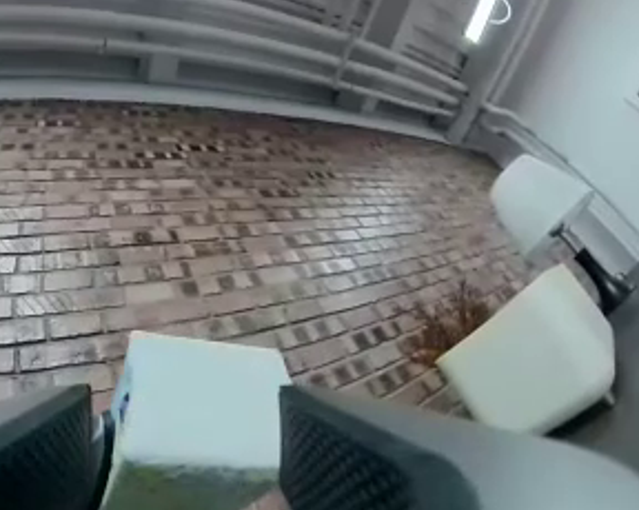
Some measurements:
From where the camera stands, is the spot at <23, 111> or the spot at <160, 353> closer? spot at <160, 353>
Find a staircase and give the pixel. Staircase not found
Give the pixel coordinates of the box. <198, 431>
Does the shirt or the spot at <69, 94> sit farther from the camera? Not visible
